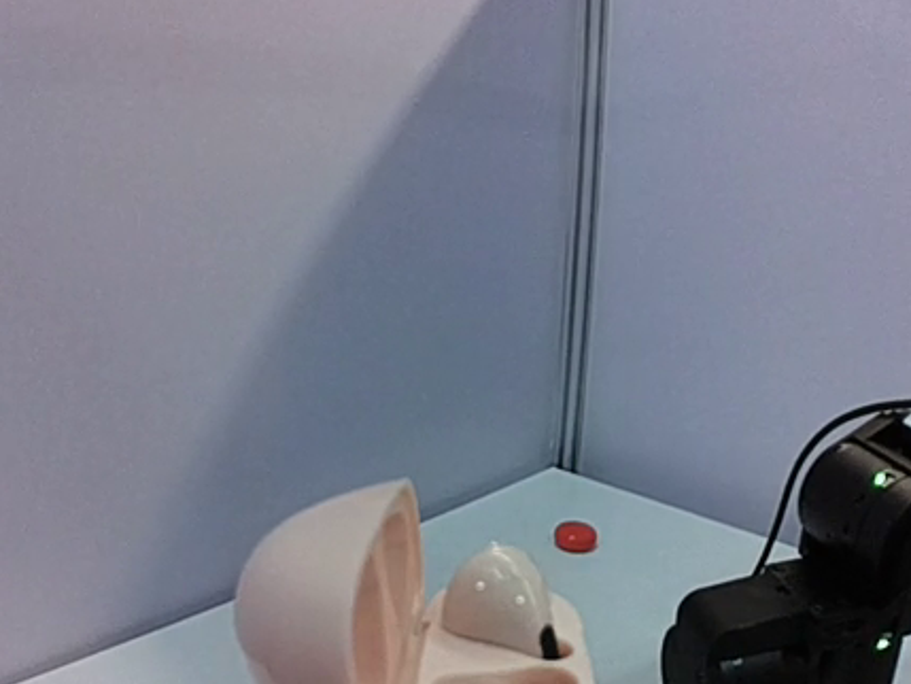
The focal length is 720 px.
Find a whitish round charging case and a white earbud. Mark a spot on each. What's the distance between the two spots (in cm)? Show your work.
Whitish round charging case: at (353, 659), depth ~ 6.1 cm
White earbud: at (495, 602), depth ~ 8.2 cm
Gap in the image plane ~ 1.3 cm
Depth gap = 8.2 - 6.1 = 2.1 cm
Total distance = sqrt(gap in the image plane**2 + depth gap**2) = sqrt(1.3**2 + 2.1**2) = 2.5 cm
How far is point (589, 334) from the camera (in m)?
1.039
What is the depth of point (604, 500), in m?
0.944
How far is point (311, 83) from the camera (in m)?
0.605
